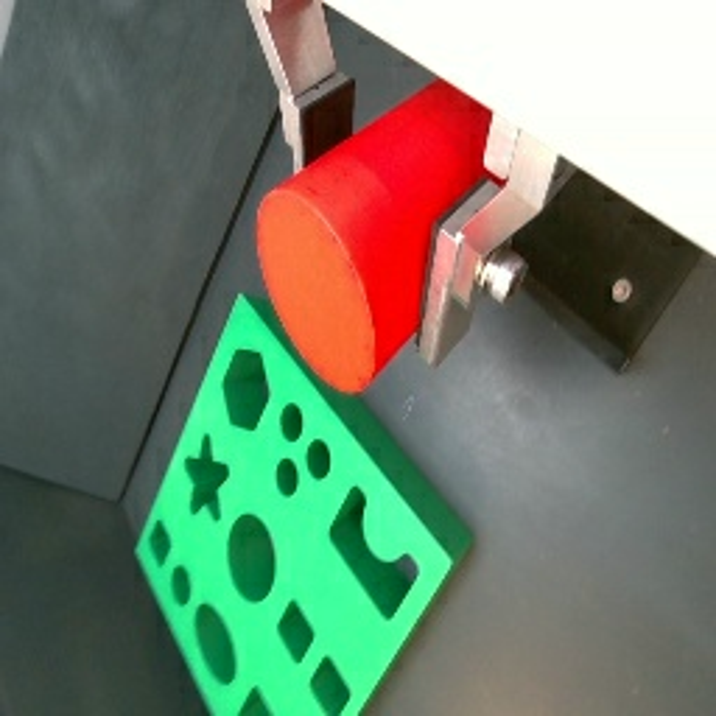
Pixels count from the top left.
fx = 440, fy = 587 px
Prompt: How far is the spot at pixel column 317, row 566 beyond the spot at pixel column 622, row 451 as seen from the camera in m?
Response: 0.053 m

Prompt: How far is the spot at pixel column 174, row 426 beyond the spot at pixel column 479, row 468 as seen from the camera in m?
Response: 0.171 m

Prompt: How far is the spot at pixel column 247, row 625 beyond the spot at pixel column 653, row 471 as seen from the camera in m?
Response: 0.095 m

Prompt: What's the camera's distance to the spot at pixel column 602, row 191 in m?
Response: 0.269 m

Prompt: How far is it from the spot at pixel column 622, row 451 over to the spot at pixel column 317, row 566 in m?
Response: 0.210 m

